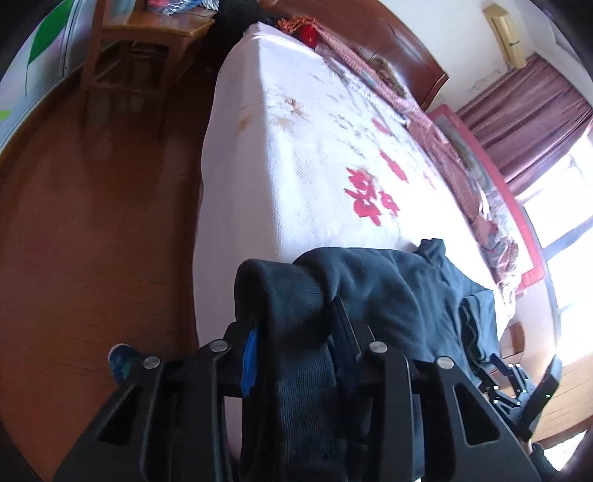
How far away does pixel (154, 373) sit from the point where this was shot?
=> 5.3 centimetres
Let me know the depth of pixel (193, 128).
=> 81.5 centimetres
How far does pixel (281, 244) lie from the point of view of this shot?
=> 15.7 centimetres
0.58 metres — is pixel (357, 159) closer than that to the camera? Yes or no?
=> yes
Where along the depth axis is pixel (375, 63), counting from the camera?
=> 111.8 centimetres
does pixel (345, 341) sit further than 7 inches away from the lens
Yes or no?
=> no
